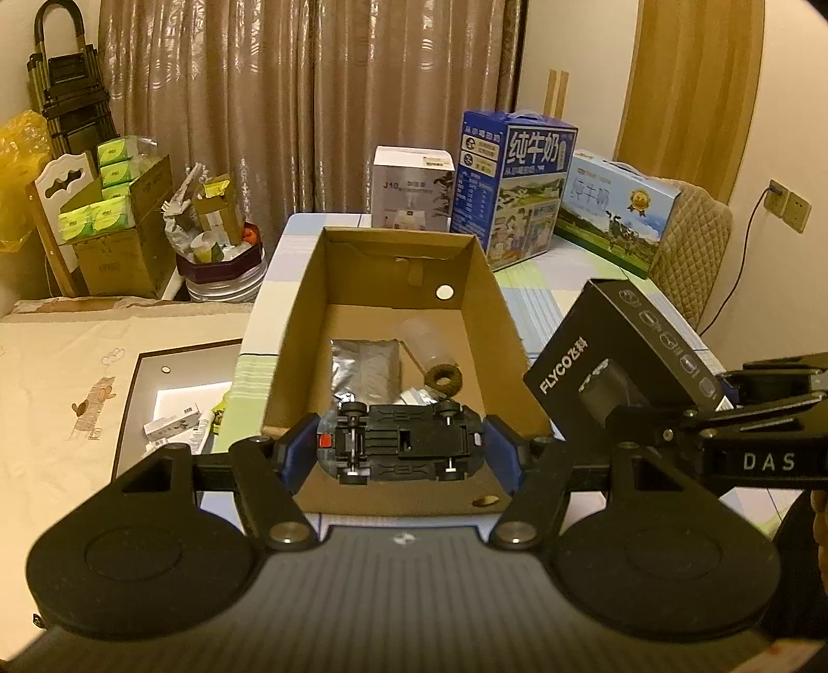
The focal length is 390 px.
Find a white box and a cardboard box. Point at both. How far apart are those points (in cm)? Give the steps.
White box: pixel (412, 183), depth ~ 60.5 cm
Cardboard box: pixel (616, 211), depth ~ 72.1 cm
Difference across the image ~ 44.8 cm
Depth difference = 72.1 - 60.5 = 11.6 cm
Distance = sqrt(difference across the image**2 + depth difference**2) = sqrt(44.8**2 + 11.6**2) = 46.3 cm
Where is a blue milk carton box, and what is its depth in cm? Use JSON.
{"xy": [513, 164], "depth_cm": 55.8}
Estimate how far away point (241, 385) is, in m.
0.444
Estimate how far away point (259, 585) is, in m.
0.045
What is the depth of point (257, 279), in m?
1.207
